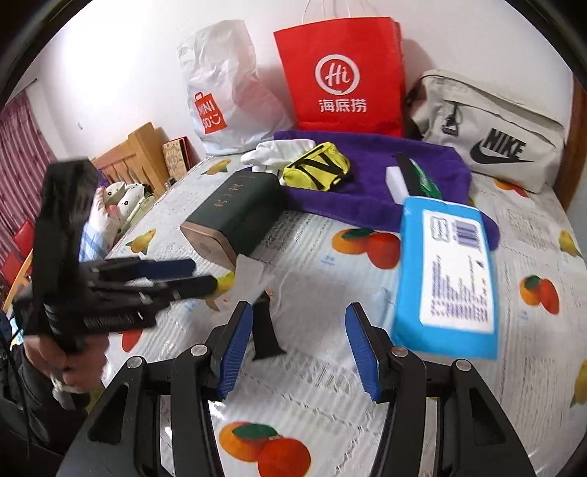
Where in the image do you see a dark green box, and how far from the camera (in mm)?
(235,217), 240 mm

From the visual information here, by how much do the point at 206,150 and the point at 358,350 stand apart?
613 mm

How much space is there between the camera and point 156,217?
400 millimetres

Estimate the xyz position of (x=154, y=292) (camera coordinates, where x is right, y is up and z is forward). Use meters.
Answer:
(-0.097, -0.029, 0.129)

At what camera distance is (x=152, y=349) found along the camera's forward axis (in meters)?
0.21

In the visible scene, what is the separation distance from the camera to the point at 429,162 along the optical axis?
1.089ft

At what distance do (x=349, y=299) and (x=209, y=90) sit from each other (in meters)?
0.46

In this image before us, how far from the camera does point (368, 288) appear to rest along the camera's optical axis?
0.22 m

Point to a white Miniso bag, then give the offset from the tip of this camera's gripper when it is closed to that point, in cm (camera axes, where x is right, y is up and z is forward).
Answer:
(220,95), offset (-15.8, 34.6, 23.0)

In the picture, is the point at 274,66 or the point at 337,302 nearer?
the point at 337,302

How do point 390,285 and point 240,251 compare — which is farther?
point 240,251

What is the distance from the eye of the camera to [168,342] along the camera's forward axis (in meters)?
0.21

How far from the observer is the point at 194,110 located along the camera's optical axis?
433 mm

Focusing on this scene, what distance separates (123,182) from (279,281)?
1.36 m

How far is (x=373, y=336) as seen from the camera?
0.09m

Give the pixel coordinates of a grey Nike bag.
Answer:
(492, 132)

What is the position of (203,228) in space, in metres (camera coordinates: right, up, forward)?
(-0.106, 0.023, 0.235)

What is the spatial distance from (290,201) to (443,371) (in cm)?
27.4

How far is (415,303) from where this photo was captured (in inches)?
5.50

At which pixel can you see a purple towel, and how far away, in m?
(367, 176), 0.339 m

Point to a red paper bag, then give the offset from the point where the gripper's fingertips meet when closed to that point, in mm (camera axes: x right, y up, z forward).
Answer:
(341, 77), offset (78, 352, 192)

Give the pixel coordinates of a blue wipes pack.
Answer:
[448, 279]

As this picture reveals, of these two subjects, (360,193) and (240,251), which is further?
(360,193)
